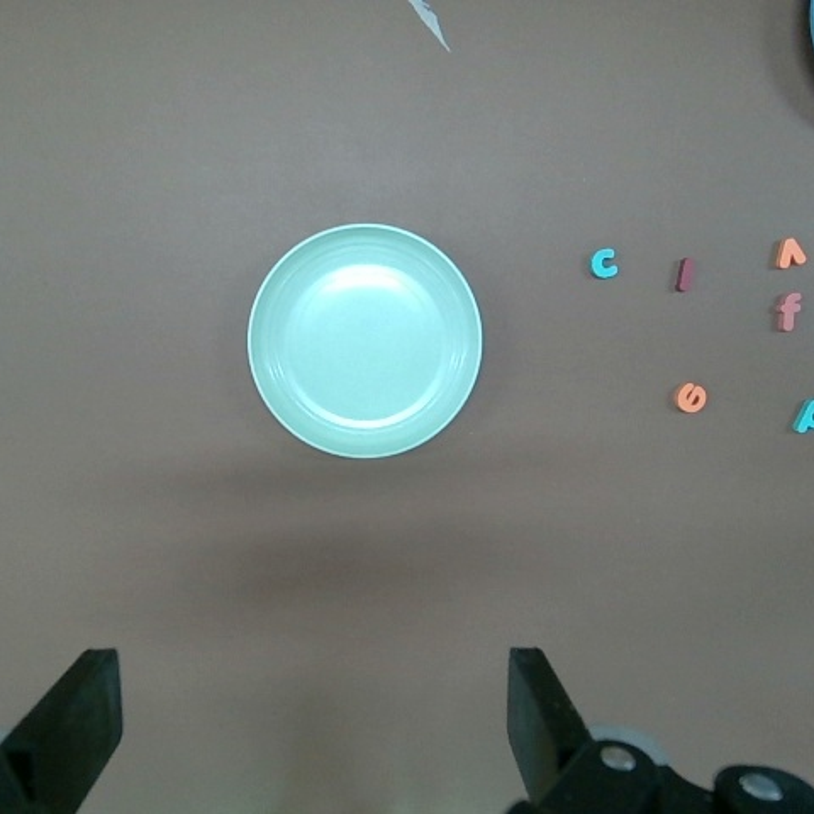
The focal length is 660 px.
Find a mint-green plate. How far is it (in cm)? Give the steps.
Pixel: (365, 321)
Opposite edges: (364, 224), (364, 457)
Apparent size = 457 - 224 = 233 px
Real size ~ 19.5 cm
Depth = focal length * real size / apparent size = 660 * 19.5 / 233 = 55.2 cm
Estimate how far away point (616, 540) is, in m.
0.610
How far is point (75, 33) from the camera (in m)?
0.536
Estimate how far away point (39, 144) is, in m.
0.549
